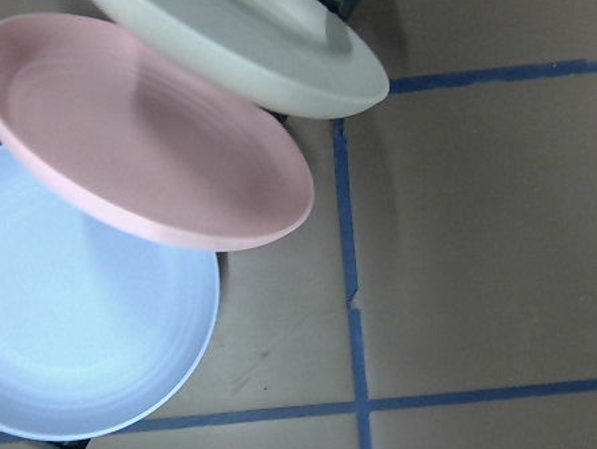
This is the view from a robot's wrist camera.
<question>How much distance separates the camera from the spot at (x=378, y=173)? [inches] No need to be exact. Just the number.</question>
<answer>18</answer>
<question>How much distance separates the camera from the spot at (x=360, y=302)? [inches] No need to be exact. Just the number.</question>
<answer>18</answer>
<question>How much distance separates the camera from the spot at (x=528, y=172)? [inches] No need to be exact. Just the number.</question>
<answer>19</answer>
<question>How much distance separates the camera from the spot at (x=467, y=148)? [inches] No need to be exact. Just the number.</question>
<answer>18</answer>
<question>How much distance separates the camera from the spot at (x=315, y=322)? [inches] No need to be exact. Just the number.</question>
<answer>18</answer>
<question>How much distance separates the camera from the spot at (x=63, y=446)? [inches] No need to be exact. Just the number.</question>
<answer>17</answer>
